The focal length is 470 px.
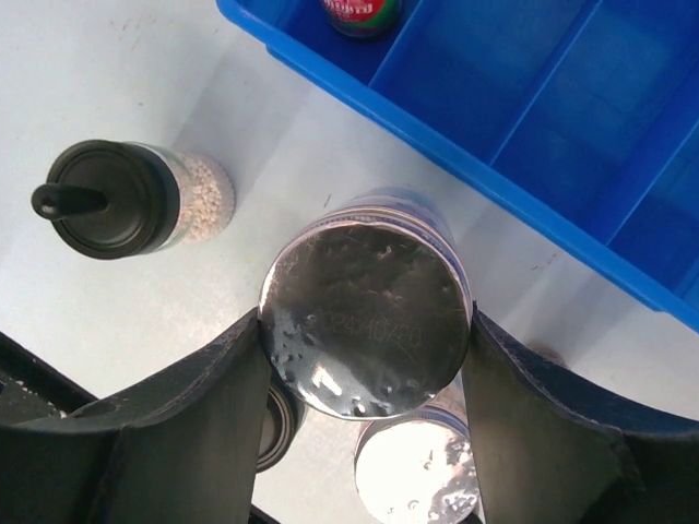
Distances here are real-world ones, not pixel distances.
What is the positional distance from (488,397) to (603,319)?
27.5 cm

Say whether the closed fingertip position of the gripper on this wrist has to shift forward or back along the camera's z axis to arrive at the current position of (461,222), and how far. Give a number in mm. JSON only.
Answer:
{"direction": "forward", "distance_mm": 183}

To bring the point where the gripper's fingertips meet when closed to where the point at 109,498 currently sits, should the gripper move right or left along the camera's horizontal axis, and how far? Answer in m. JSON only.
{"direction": "left", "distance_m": 0.034}

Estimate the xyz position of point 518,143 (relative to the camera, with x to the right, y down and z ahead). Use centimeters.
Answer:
(11.6, -8.1, 31.7)

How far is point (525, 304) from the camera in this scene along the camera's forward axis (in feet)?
1.101

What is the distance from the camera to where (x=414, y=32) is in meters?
0.290

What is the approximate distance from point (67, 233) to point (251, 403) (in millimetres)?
192

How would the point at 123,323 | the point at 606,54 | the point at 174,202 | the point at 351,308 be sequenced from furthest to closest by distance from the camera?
the point at 123,323, the point at 606,54, the point at 174,202, the point at 351,308

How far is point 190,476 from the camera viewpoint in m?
0.073

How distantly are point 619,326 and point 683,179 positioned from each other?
111mm

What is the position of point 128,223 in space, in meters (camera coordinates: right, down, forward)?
(-0.113, -0.020, 0.246)

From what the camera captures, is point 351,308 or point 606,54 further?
point 606,54

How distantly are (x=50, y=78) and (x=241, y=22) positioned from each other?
0.191 meters

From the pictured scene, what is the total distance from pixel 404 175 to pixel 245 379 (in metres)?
0.251

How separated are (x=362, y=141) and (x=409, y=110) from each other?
3.9cm

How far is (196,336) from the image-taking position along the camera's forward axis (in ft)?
1.204

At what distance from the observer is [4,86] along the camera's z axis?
35.5cm

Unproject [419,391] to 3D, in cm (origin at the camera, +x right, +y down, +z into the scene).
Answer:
(1.9, 3.5, 12.6)

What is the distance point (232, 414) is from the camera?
9.4cm

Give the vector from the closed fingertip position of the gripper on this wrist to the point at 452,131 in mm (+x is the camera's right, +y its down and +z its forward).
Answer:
(65, -107, 171)

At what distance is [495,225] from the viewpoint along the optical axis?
330 millimetres

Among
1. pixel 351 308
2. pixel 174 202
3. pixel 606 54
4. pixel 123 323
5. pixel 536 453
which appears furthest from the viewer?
pixel 123 323

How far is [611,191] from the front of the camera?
1.001 ft

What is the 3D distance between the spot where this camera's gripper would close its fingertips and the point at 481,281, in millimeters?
208

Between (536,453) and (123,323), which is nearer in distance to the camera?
(536,453)

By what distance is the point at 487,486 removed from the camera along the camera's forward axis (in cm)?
10.6

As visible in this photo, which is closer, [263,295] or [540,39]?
[263,295]
